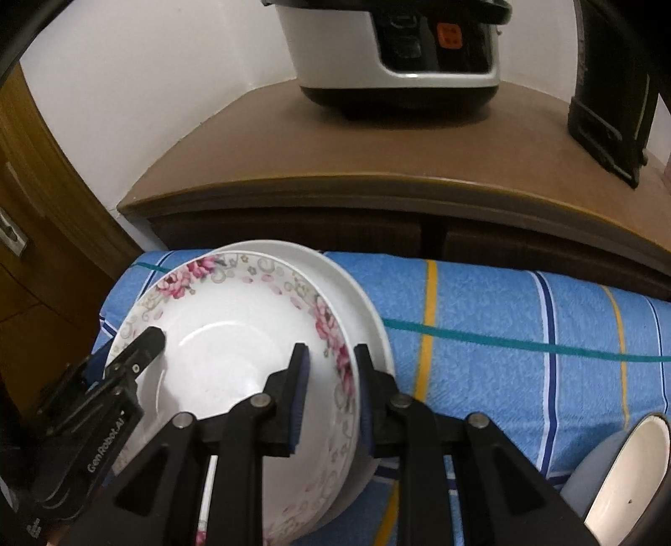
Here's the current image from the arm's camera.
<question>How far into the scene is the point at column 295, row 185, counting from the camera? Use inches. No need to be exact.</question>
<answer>7 in.</answer>
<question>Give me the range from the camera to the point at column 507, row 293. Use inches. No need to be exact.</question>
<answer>5 in.</answer>
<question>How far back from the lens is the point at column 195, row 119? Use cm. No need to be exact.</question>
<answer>33 cm.</answer>
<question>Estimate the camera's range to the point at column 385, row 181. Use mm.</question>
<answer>144 mm.</answer>
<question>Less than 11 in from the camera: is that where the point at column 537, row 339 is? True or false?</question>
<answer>True.</answer>
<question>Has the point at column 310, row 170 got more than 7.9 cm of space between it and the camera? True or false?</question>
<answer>True.</answer>
